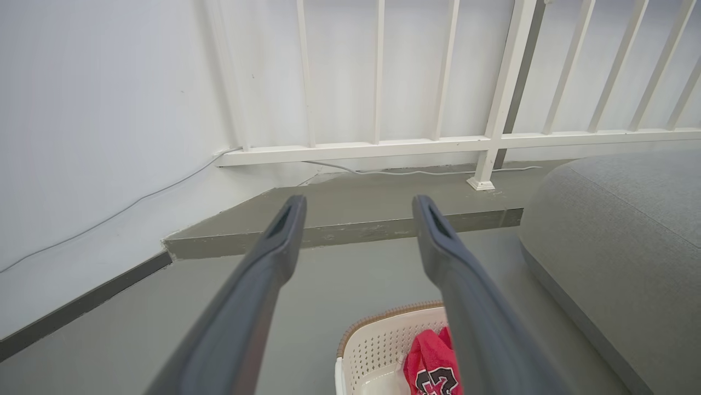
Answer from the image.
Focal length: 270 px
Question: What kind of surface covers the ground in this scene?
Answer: A smooth grey floor

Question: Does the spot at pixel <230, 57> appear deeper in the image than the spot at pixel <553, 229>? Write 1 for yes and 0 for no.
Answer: 1

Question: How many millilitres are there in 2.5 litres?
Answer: There are 2,500 millilitres in 2.5 litres.

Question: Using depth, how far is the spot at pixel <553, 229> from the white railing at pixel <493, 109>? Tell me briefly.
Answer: About 17.1 inches.

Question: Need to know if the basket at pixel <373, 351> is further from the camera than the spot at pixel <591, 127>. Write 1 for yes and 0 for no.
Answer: 0

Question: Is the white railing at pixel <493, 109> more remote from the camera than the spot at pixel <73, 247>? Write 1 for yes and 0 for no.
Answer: 1

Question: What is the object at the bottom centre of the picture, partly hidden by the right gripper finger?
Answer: It is a light-coloured basket with small holes in its side.

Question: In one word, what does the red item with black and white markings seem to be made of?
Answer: Fabric

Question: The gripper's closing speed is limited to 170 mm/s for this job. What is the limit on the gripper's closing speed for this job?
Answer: The gripper's closing speed is limited to 170 mm/s.

